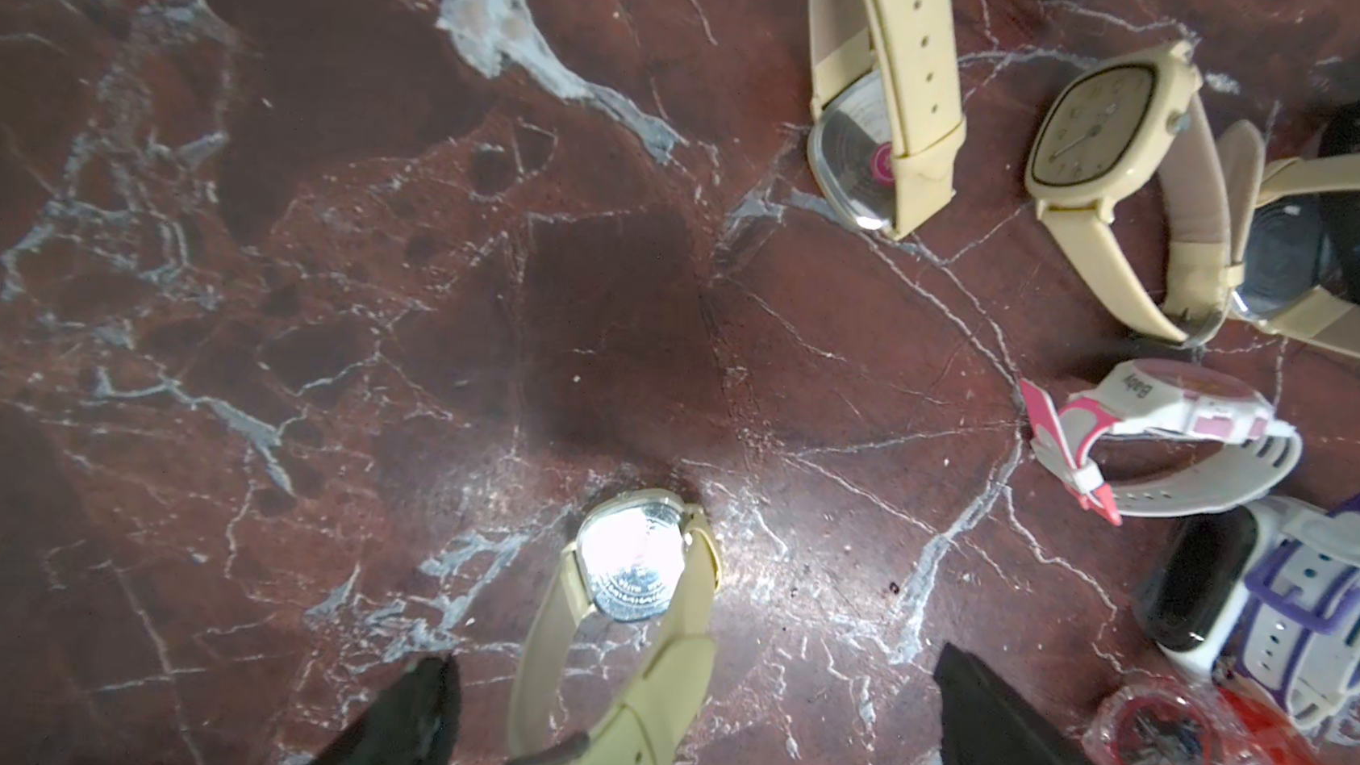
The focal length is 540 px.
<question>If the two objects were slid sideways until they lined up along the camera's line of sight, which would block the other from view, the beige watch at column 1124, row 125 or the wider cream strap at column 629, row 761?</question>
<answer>the wider cream strap</answer>
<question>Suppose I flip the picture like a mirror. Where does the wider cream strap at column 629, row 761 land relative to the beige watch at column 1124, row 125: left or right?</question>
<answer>right</answer>
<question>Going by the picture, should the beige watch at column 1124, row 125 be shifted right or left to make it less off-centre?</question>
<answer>left</answer>
